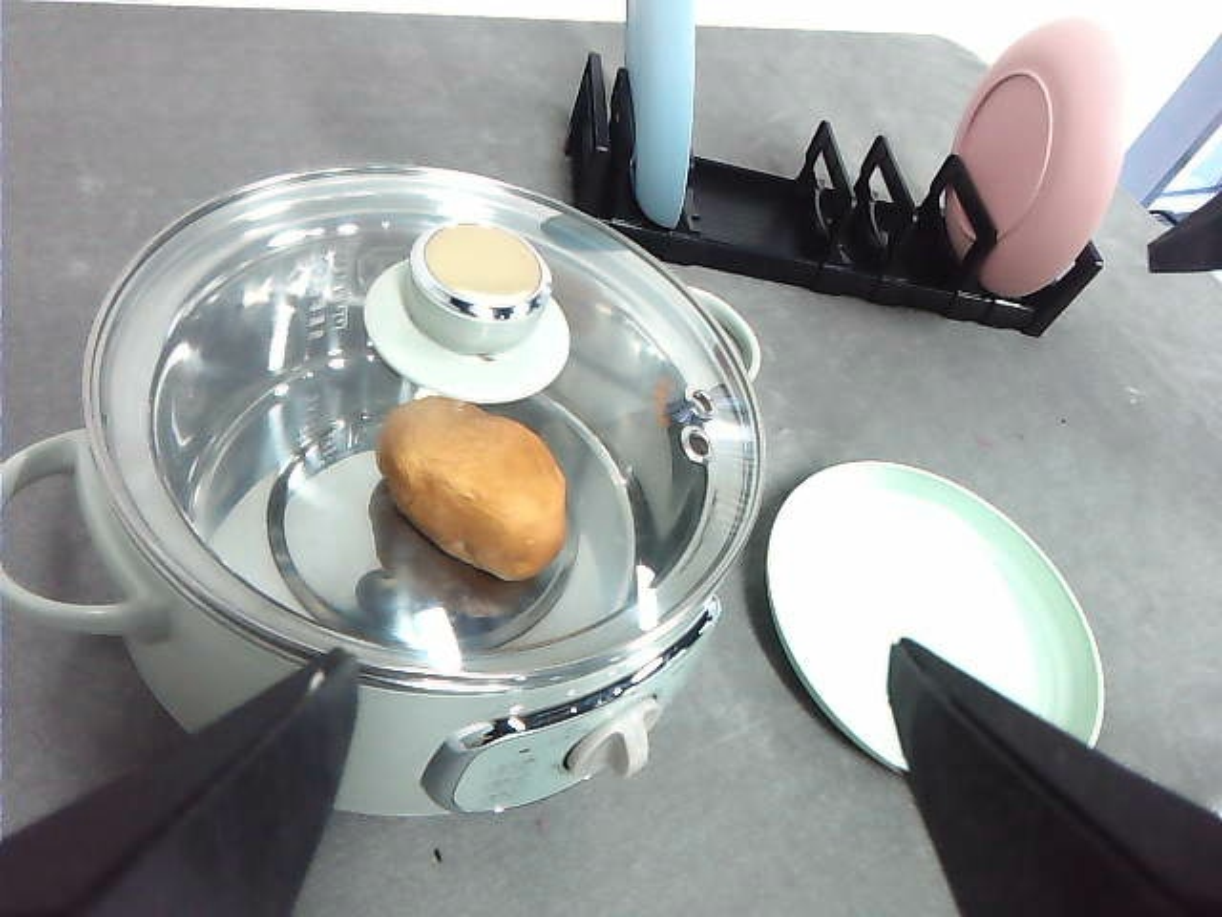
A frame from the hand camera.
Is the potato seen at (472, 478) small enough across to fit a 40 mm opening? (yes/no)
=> no
